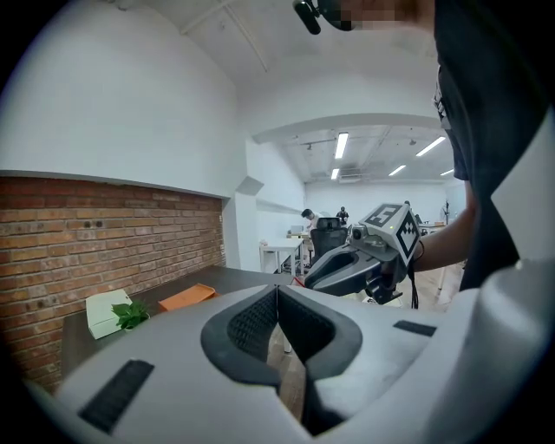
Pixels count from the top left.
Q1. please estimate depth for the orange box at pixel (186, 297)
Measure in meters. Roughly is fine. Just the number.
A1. 0.51

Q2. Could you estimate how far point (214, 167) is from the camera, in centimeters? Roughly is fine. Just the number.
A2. 112

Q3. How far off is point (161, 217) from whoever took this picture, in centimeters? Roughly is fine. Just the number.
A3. 78

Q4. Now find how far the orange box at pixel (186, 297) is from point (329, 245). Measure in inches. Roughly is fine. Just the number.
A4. 70

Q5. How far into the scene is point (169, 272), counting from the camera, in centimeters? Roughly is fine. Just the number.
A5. 79

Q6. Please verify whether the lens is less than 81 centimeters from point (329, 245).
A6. no

